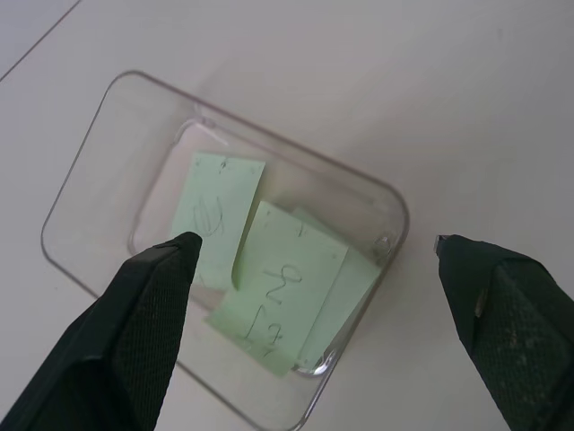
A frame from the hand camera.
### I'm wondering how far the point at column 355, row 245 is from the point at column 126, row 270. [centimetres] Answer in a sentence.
The point at column 126, row 270 and the point at column 355, row 245 sit about 12.6 centimetres from each other.

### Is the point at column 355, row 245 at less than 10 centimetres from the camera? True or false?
False.

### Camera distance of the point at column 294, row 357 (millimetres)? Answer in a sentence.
From the viewpoint of this photo, the point at column 294, row 357 is 176 millimetres away.

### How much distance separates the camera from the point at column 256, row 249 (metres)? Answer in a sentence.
In camera coordinates, the point at column 256, row 249 has a depth of 0.189 metres.

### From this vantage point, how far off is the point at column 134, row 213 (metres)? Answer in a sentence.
Relative to the camera, the point at column 134, row 213 sits at a depth of 0.232 metres.

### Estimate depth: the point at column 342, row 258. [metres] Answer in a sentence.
The camera sees the point at column 342, row 258 at a depth of 0.171 metres.

